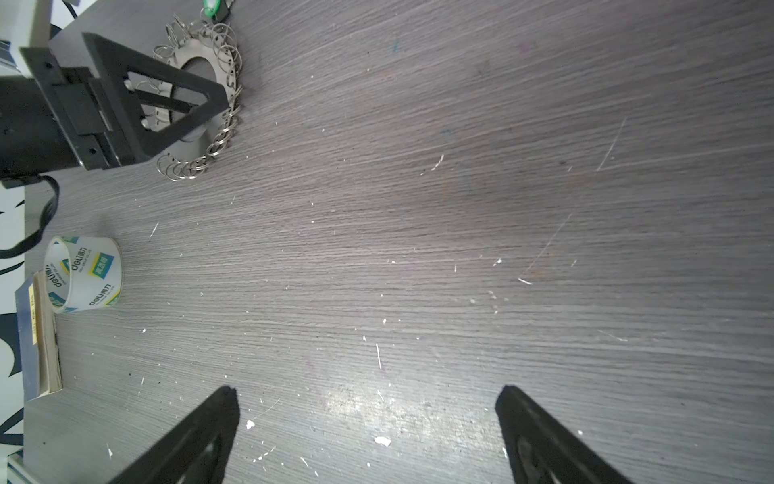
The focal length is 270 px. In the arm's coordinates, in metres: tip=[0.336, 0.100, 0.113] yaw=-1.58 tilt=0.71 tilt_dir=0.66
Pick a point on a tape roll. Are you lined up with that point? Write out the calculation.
Tape roll: at (84, 274)
Spot straight below the gripper: (436, 333)
Error right in the image ≈ -0.407 m
Error up in the image ≈ 0.035 m
Image right, in the arm's axes = (cos(yaw), sin(yaw)) = (cos(-1.58), sin(-1.58)) = (-0.009, -1.000)
Image up, in the arm's axes = (-sin(yaw), cos(yaw)) = (1.000, -0.009)
Move = error right × image right + error up × image up = -0.407 × (-0.009, -1.000) + 0.035 × (1.000, -0.009) = (0.039, 0.407) m
Goal = tip + move = (0.336, 0.100) + (0.039, 0.407) = (0.375, 0.507) m
Length of the move = √(0.039² + 0.407²) = 0.409 m
Lined up (within 0.02 m)? 0.409 ≥ 0.02, so no
